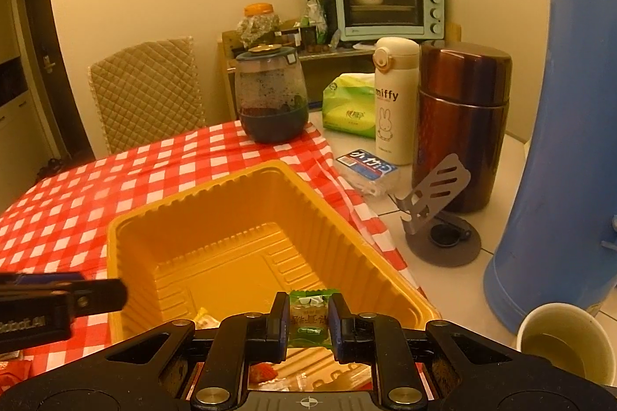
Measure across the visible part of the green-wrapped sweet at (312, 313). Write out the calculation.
Physical size ≈ 2.4 cm
Edges: (311, 347), (313, 290)
Apparent size = √((313 - 311)² + (347 - 290)²) = 57 px
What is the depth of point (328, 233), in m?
0.29
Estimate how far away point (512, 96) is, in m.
0.89
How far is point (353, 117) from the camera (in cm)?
55.0
